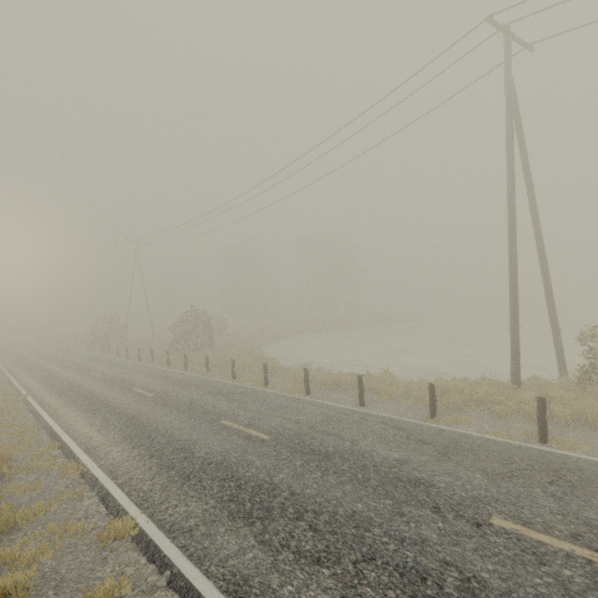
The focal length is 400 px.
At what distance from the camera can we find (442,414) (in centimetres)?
1183

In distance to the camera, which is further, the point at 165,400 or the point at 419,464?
the point at 165,400

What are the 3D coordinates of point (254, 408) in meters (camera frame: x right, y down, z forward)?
(-1.45, 3.55, 12.52)

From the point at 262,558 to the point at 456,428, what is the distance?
22.9 ft

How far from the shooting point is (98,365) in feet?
82.5

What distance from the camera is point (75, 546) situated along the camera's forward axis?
5849mm

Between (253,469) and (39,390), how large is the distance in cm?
1540

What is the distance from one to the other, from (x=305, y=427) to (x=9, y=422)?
1093 centimetres

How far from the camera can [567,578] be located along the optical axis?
15.1 feet

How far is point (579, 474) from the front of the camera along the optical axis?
7.26m

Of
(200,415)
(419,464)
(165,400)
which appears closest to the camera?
(419,464)

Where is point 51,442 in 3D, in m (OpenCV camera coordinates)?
(-7.19, 4.20, 10.84)

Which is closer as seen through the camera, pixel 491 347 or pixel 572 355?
pixel 572 355

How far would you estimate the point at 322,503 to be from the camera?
21.1ft

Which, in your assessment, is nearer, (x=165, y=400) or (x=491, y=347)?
(x=165, y=400)

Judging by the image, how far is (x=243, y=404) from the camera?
1308cm

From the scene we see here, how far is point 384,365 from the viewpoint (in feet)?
73.1

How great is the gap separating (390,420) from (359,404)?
2316 millimetres

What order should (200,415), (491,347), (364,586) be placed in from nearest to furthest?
1. (364,586)
2. (200,415)
3. (491,347)

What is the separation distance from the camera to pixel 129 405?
45.0 feet

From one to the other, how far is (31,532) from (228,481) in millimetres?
3429

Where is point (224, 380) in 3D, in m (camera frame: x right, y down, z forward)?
(-3.47, 3.86, 18.03)
